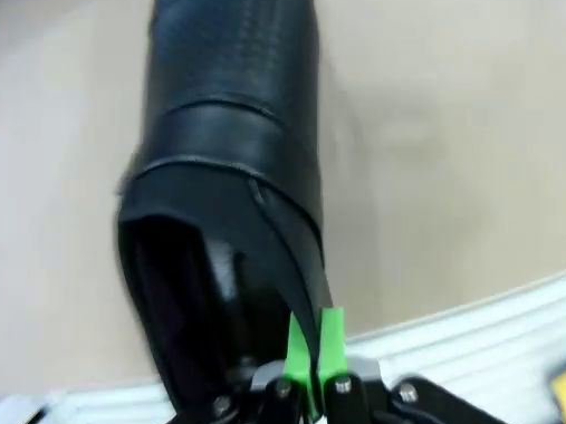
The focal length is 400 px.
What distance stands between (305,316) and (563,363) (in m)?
0.501

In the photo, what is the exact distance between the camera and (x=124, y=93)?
270 mm

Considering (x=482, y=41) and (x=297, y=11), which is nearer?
(x=297, y=11)

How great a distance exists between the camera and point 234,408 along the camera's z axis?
0.331 ft

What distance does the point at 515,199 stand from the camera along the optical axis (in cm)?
26.0

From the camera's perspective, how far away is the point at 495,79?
24.4 cm

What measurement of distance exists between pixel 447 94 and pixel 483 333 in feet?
1.023

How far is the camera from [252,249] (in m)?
0.119

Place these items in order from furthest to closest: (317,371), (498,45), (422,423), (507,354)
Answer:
(507,354) > (498,45) > (317,371) > (422,423)

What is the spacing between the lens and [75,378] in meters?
0.330

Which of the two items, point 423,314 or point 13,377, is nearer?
point 423,314

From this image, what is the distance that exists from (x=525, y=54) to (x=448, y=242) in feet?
0.492

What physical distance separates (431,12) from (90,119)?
254mm

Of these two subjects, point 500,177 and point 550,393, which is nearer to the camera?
point 500,177

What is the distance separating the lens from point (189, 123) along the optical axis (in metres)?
0.131

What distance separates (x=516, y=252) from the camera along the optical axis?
0.268m

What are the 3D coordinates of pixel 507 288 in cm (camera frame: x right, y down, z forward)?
(17.2, 5.8, 27.4)

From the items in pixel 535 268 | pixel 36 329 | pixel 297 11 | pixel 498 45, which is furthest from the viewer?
pixel 36 329

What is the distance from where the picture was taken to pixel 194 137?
0.126 meters

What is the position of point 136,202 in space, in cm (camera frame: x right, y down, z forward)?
(-4.6, -0.3, 12.3)

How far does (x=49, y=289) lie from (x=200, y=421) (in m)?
0.283

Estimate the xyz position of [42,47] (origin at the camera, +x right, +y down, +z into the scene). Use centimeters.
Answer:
(-19.4, -13.1, 26.7)

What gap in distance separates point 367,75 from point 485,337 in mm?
350
